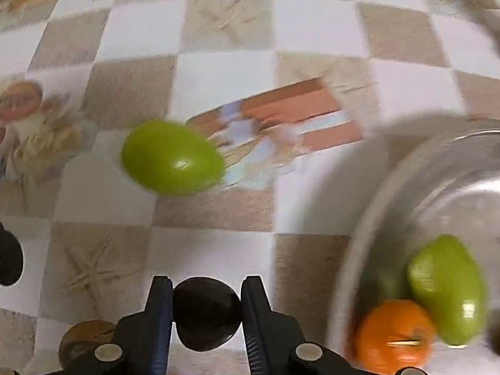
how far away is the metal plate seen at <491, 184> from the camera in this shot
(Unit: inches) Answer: About 6.2 inches.
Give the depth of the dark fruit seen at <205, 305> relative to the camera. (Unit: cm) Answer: About 11.6 centimeters.
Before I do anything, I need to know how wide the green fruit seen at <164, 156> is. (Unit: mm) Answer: About 36 millimeters.
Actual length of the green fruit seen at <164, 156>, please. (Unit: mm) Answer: About 52 millimeters.
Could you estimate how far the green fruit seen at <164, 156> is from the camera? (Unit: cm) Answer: About 16.7 centimeters.
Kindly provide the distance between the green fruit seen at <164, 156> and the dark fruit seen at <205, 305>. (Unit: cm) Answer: About 7.8 centimeters.
